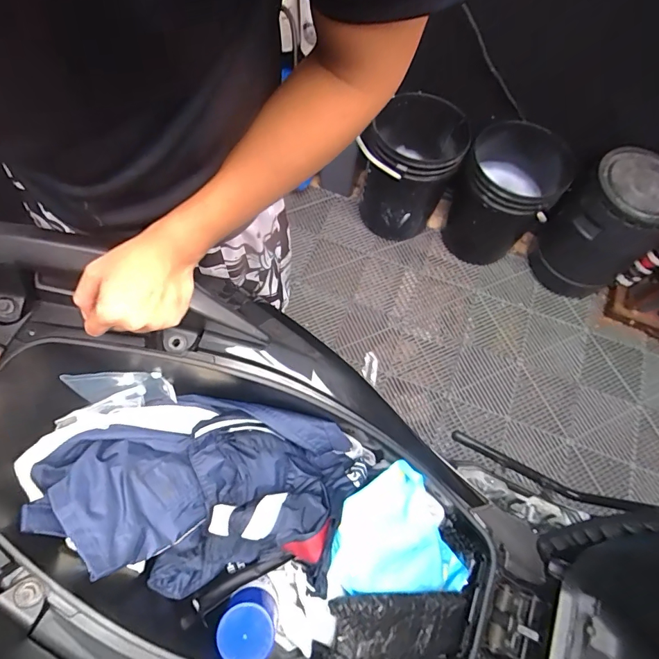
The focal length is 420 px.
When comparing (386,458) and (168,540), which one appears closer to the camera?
(168,540)

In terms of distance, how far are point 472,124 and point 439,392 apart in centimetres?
81.6

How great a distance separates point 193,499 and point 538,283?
53.23 inches

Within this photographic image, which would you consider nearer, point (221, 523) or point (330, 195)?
point (221, 523)

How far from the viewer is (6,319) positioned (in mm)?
487

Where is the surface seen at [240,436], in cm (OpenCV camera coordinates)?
(-10.8, 13.0, 50.9)

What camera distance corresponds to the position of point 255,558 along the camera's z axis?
551mm

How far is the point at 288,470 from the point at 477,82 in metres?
1.191

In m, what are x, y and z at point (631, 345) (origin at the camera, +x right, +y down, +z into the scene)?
(1.012, 0.055, 1.401)

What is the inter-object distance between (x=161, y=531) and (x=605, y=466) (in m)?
1.323

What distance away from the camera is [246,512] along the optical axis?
1.628ft

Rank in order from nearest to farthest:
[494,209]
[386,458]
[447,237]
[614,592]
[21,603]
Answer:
[21,603]
[614,592]
[386,458]
[494,209]
[447,237]

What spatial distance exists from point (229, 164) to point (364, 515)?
47.5 cm

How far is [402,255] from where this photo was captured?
4.933 ft

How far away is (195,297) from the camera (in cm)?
46.8

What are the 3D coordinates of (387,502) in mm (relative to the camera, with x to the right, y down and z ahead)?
(81, 242, 584)

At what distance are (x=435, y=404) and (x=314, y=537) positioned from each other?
0.902 meters

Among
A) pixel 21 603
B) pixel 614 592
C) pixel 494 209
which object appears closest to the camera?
pixel 21 603

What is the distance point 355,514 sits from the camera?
0.580 meters

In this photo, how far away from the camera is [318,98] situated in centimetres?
32.5

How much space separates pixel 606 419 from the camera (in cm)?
134.0

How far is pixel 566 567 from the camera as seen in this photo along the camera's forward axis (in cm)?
52.8

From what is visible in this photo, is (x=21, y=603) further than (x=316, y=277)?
No
